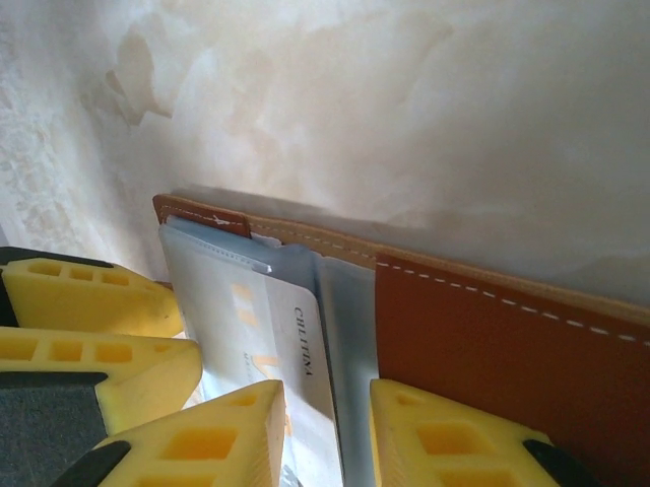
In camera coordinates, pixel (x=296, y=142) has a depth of 9.2 centimetres.
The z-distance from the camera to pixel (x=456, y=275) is 7.0 centimetres.
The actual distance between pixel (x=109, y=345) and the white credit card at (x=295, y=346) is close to 6.1 centimetres.
